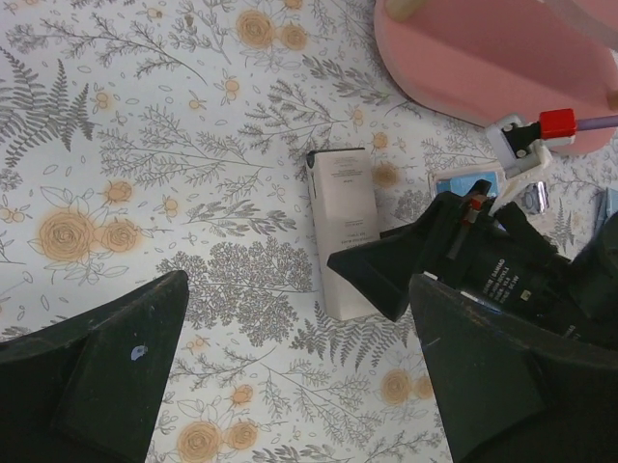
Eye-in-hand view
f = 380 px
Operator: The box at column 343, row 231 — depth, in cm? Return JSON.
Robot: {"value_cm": 36.8}
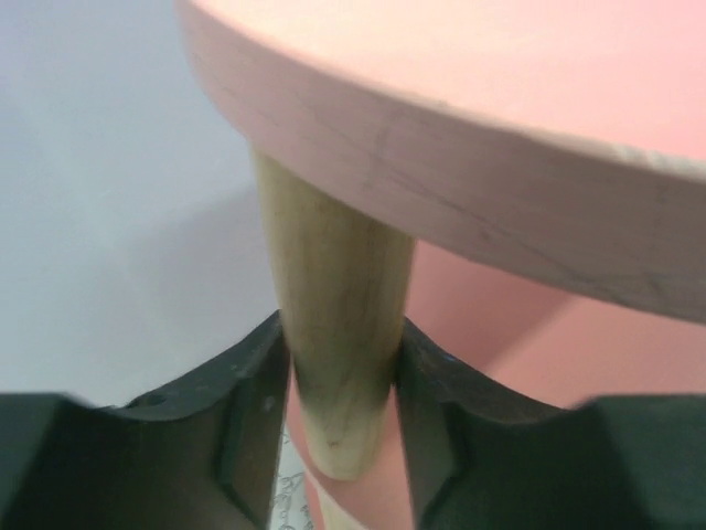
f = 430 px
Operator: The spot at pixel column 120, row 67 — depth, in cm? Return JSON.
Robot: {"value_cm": 21.4}
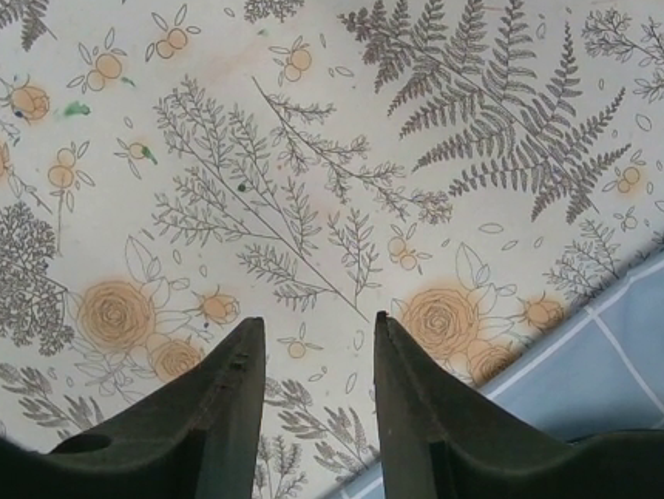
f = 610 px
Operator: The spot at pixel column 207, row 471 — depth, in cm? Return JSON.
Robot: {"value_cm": 7.7}
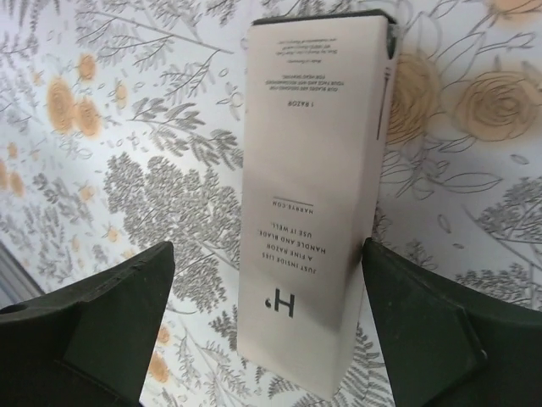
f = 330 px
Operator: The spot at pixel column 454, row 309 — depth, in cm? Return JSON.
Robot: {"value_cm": 7.6}
